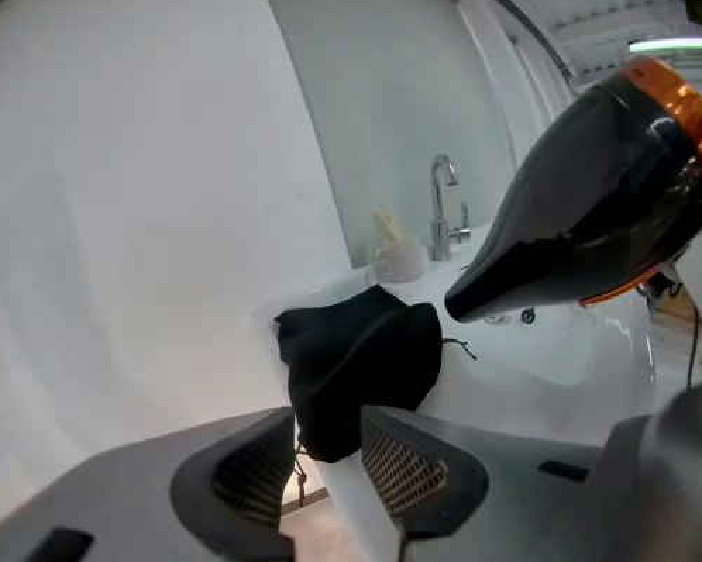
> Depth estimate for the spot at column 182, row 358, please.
About 34.2 centimetres from the camera.
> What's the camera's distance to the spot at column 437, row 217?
Approximately 54.2 centimetres.
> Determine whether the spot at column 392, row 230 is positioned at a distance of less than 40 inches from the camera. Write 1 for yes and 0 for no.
1
